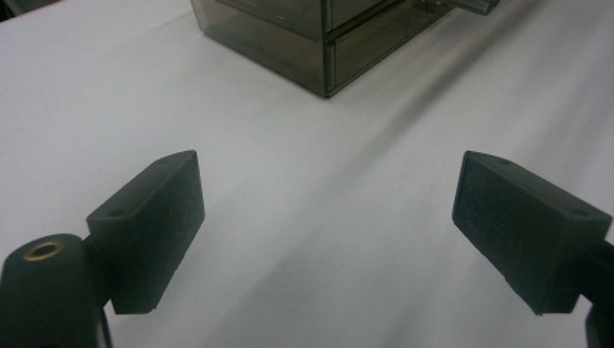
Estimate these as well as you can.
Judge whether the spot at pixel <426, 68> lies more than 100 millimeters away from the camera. Yep.
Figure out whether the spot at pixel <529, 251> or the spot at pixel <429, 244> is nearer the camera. The spot at pixel <529, 251>.
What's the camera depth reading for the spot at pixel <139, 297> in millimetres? Around 64 millimeters.
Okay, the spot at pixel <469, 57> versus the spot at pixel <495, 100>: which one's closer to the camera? The spot at pixel <495, 100>.
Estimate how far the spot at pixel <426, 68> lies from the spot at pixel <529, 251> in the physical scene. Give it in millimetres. Around 158 millimeters.
